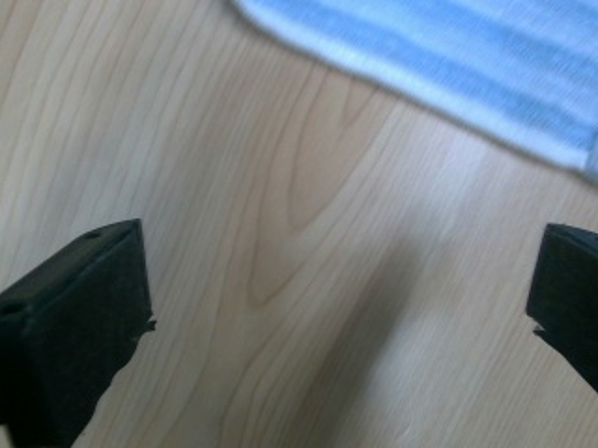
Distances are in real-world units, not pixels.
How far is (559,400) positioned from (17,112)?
0.208m

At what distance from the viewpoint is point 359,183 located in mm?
136

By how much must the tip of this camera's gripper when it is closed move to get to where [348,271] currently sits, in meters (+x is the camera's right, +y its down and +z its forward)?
(0.006, 0.008, 0.023)

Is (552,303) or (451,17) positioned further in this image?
(451,17)

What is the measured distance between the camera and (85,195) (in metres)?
0.136

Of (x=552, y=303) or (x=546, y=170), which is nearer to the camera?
(x=552, y=303)

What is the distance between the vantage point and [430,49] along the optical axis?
0.135 metres

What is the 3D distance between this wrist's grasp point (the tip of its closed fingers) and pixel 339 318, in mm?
34

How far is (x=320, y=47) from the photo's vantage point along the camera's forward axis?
13.5cm

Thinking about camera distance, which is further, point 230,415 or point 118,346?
point 230,415

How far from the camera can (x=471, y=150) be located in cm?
13.7

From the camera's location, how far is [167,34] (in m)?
0.136

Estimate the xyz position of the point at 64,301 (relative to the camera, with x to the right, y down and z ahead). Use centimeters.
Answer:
(-3.6, 1.2, 6.2)

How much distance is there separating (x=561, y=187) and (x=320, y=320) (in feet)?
0.306

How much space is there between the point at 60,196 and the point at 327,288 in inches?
3.73

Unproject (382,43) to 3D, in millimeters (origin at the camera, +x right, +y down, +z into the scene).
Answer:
(28, -60, 135)

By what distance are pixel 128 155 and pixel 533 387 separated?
15.8cm

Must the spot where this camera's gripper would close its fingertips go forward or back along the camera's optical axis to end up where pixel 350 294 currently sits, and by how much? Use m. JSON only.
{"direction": "forward", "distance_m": 0.023}

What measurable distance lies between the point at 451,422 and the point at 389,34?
0.436 ft

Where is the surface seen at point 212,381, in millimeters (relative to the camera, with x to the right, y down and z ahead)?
(-29, 53, 136)

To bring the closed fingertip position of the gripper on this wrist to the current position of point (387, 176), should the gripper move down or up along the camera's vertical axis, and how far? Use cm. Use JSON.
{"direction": "up", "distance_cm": 2.4}

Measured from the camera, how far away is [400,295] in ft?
0.447

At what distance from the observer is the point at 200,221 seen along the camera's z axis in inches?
5.35

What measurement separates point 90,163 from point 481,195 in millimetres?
132

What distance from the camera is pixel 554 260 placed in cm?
8.5
